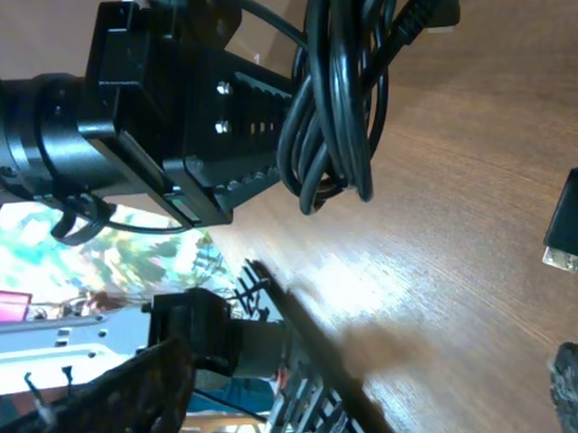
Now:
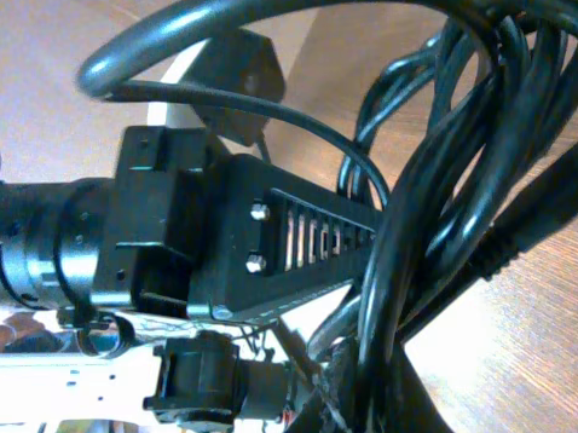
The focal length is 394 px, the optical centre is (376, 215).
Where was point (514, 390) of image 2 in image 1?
[508, 339]
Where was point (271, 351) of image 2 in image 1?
[265, 311]
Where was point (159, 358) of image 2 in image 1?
[150, 317]
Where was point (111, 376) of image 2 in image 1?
[101, 333]
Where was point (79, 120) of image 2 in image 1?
hidden
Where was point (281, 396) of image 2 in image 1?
[276, 353]
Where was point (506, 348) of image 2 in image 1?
[500, 299]
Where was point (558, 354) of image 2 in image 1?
[552, 303]
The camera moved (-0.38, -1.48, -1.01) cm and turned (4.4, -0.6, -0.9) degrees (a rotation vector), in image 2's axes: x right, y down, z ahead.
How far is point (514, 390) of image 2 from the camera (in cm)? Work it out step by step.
In image 1: (508, 339)
Lens distortion: small
Without the rotation = (508, 339) rotated by (-4.4, 0.6, 0.9) degrees = (514, 376)
Parallax in y = 376 - 390 = -14 px
Pixels from centre = 376 - 215 = 161 px
Depth = (focal length * move down - pixels from centre * move ahead) / parallax = (394 * (-1.48) - 161 * (-1.01)) / (-14) = (-583.12 - (-162.61)) / (-14) = -420.51 / (-14) = 30.0 cm
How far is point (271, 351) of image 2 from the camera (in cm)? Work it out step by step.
In image 1: (265, 311)
Lens distortion: small
Without the rotation = (265, 311) rotated by (-4.4, 0.6, 0.9) degrees = (265, 342)
Parallax in y = 342 - 351 = -9 px, too small to triangulate
Depth by eye ≈ 50.4 cm
